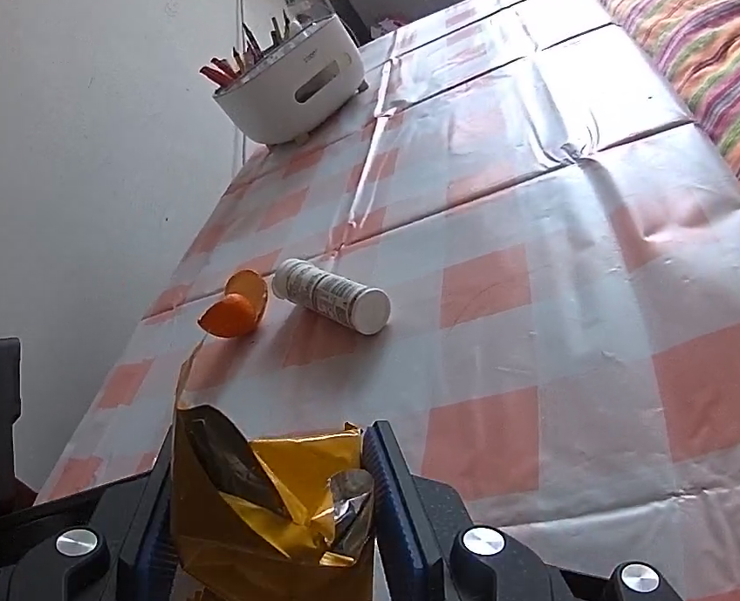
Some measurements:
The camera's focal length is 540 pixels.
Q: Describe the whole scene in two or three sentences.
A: A black gripper holds a crumpled gold wrapper over a table covered with a shiny red and white checked cloth. A white tube and some orange peel lie on the table, and a white container filled with pens and pencils stands at the far end. A plain pale wall is on the left, and colourful striped fabric is at the upper right.
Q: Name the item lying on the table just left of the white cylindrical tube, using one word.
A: Peel
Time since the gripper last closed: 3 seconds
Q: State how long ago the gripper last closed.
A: The gripper last closed 3 seconds ago.
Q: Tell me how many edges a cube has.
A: A cube has 12 edges.
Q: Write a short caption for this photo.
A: A gripper holds a crumpled shiny wrapper above a table with a checked cover.
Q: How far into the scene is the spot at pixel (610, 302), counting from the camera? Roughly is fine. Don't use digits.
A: Ten inches.
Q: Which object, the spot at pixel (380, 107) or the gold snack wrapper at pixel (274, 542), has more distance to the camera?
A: The spot at pixel (380, 107).
